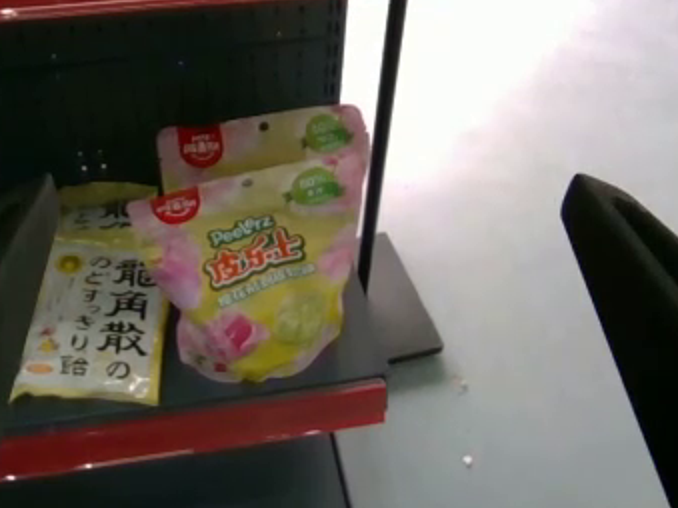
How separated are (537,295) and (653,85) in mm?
809

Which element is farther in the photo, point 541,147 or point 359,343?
point 541,147

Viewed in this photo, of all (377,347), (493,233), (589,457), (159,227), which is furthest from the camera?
(493,233)

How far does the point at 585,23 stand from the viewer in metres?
1.939

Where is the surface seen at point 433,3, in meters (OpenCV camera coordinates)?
(0.270, -0.736, 1.940)

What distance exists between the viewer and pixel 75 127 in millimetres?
690

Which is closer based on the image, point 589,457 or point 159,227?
point 159,227

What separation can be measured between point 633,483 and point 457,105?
934mm

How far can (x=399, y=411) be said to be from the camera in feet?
3.766

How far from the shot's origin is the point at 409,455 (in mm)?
1101

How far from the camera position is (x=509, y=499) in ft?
3.530

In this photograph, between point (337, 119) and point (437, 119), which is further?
point (437, 119)

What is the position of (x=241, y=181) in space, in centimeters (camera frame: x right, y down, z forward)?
(-7.2, -5.3, 47.4)

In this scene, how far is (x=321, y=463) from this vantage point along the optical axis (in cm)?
95.8

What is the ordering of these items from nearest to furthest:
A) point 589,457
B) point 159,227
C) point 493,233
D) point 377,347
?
1. point 159,227
2. point 377,347
3. point 589,457
4. point 493,233

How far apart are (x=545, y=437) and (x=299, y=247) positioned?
0.781 m

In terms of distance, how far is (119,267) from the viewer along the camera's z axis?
0.645 m

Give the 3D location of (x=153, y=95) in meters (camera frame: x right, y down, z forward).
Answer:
(-0.203, -0.173, 0.692)

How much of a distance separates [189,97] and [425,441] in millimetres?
701

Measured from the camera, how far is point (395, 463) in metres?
1.091

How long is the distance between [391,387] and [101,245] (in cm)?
66.3

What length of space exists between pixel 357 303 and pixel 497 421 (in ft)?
1.928

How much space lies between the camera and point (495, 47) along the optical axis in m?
1.833
